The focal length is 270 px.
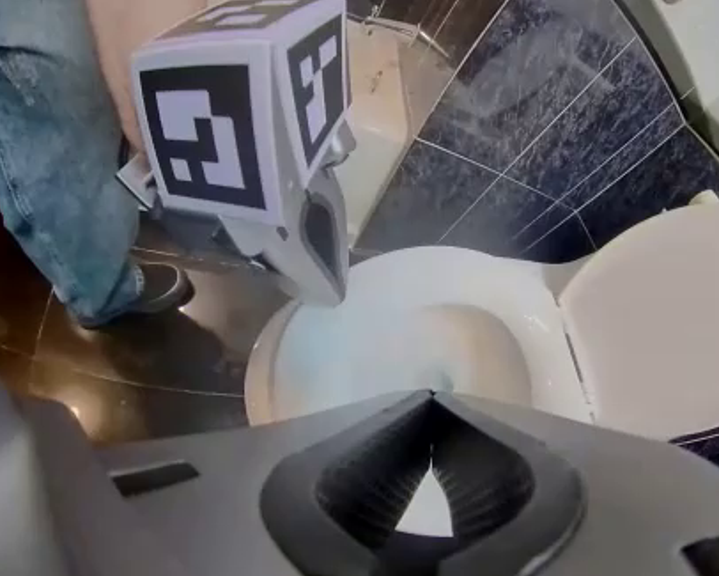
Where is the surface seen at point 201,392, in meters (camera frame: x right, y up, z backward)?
(-0.392, -0.254, -0.630)

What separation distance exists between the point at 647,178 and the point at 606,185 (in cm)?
11.9

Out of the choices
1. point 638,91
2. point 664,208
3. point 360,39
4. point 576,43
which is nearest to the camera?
point 576,43

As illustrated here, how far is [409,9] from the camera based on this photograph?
623mm

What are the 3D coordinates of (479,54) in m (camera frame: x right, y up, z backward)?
(0.166, 0.368, -0.296)

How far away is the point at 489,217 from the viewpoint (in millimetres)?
666

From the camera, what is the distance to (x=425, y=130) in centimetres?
44.2

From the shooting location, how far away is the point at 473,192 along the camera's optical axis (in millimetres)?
581

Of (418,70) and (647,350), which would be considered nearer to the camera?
(647,350)

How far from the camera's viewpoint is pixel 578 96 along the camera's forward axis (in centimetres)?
31.2

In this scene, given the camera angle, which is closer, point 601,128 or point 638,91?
point 638,91

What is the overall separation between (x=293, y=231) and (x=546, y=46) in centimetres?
48.3

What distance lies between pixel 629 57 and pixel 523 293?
49.7 cm

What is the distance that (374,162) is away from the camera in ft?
1.805

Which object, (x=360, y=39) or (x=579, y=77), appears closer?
(x=579, y=77)

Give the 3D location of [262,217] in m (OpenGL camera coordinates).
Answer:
(-0.038, 0.027, -0.104)

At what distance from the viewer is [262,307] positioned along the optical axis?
0.756 metres

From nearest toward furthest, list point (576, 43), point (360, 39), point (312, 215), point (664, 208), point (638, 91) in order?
point (312, 215) → point (576, 43) → point (638, 91) → point (664, 208) → point (360, 39)

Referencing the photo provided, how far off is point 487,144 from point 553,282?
0.326 m

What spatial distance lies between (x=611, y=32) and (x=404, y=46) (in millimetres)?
649

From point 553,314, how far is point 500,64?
1.456 ft

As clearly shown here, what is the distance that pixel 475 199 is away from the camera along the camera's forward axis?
605 millimetres

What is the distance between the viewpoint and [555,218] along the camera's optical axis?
0.653 m
